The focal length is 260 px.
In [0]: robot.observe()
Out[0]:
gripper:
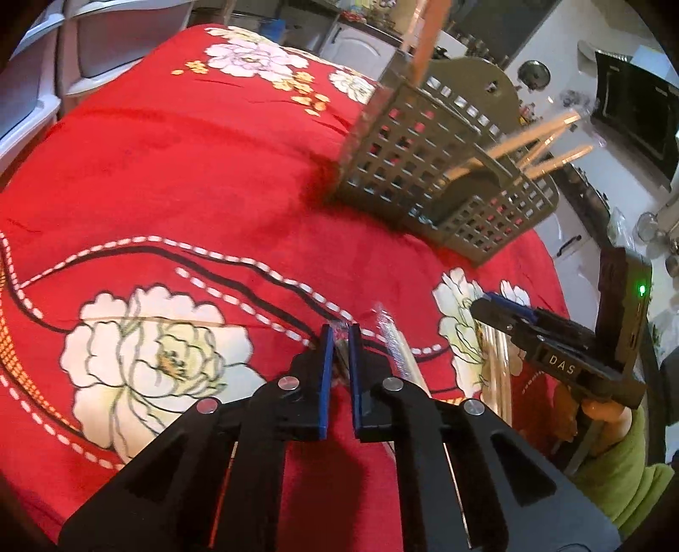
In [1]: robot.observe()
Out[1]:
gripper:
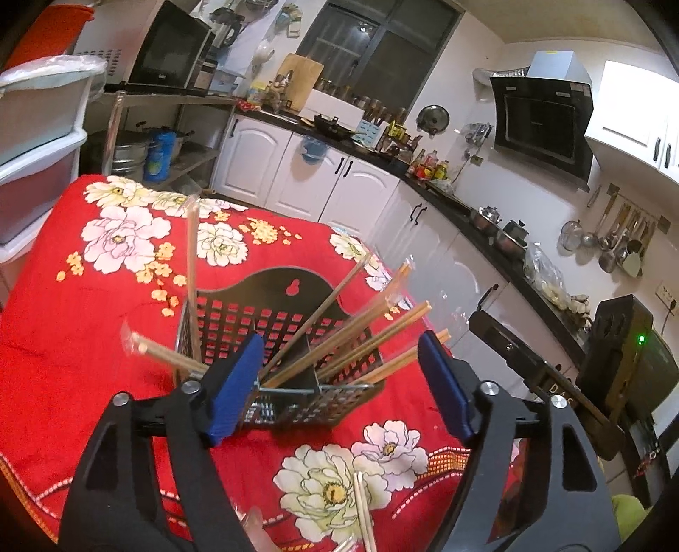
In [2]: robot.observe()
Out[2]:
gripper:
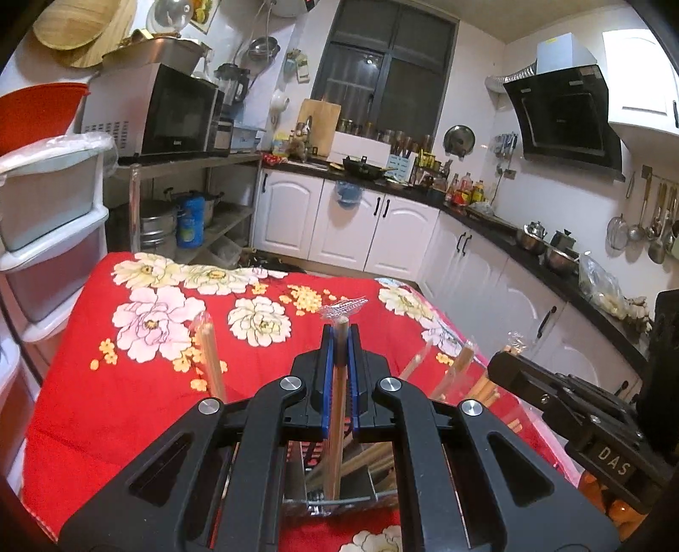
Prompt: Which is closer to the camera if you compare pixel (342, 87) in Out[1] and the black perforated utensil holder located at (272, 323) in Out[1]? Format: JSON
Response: {"result": "black perforated utensil holder located at (272, 323) in Out[1]"}

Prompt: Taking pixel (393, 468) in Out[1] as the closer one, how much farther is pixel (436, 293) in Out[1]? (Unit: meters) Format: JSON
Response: {"result_m": 0.904}

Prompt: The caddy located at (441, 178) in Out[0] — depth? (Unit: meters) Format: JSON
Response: {"result_m": 0.172}

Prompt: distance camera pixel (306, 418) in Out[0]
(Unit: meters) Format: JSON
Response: {"result_m": 0.064}

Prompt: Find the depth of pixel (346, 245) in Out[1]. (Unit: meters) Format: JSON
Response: {"result_m": 0.655}

